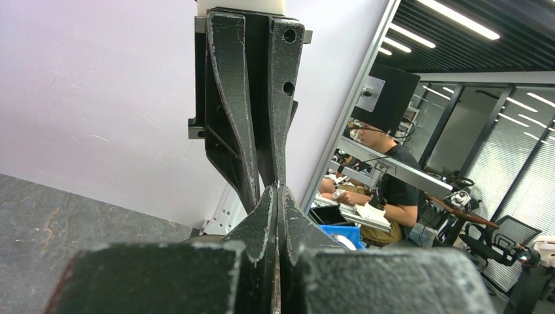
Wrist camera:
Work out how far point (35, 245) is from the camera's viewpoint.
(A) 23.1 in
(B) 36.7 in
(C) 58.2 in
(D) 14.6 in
A
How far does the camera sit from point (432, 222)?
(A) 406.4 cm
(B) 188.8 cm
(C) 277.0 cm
A
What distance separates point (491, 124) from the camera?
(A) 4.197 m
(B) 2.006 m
A
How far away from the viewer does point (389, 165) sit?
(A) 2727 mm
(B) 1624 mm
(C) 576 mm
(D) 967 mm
D
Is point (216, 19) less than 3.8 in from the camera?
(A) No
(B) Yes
A
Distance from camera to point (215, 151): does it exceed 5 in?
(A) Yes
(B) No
A
